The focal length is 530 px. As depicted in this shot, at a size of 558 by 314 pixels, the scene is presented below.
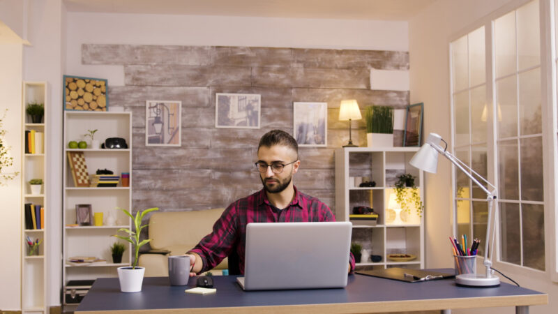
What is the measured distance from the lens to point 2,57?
4.89 metres

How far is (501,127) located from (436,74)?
4.10ft

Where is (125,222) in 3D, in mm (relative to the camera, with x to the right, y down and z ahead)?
(-1498, 645, 5227)

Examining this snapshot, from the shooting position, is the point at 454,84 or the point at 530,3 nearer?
the point at 530,3

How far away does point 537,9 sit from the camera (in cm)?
370

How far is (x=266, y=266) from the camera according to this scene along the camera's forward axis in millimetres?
1985

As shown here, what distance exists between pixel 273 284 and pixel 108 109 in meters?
3.87

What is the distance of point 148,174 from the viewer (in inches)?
213

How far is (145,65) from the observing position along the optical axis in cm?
545

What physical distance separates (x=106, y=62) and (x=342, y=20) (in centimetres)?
251

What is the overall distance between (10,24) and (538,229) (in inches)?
172

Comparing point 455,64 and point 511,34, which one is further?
point 455,64

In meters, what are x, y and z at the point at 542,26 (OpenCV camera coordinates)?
(1.78, -0.88, 3.60)

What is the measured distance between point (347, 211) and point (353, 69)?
1.55 metres

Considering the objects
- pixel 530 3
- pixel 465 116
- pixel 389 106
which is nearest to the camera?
pixel 530 3

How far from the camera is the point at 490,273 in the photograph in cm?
215

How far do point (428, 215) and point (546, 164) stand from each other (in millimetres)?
1966

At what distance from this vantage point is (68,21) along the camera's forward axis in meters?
5.38

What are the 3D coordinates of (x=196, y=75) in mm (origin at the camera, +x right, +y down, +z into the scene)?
(-851, -844, 5500)

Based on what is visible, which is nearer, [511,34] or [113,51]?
[511,34]

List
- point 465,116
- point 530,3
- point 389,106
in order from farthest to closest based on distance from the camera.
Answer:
point 389,106
point 465,116
point 530,3

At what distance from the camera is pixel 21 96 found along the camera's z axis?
4.84m

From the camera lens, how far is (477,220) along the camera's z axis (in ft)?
14.8
